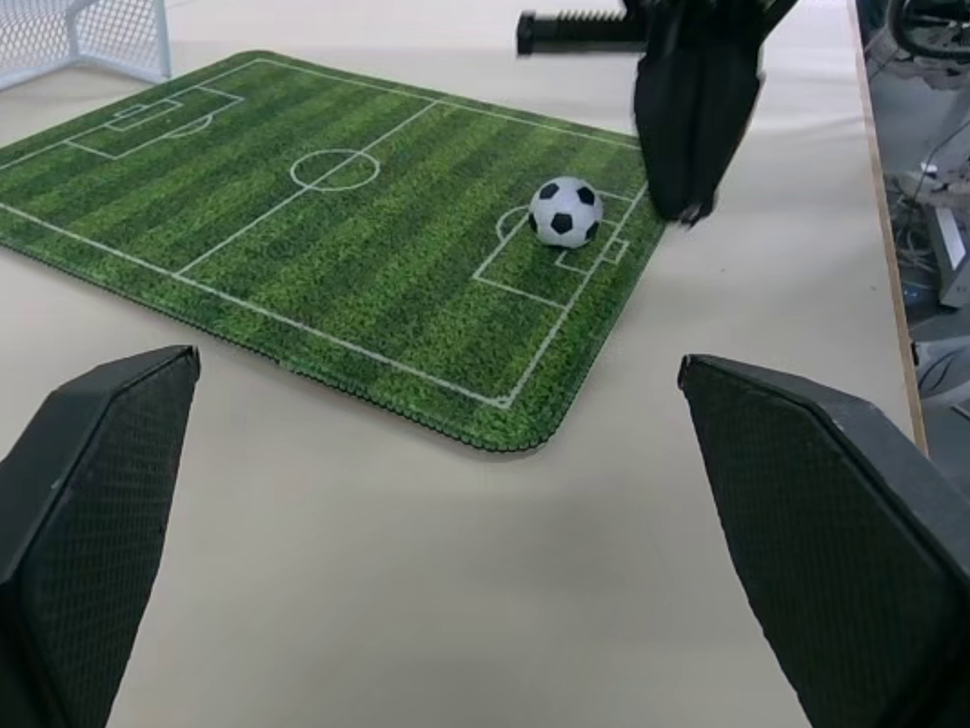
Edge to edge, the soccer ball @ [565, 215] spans 2.2cm.
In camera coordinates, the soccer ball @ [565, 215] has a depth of 22.1cm.
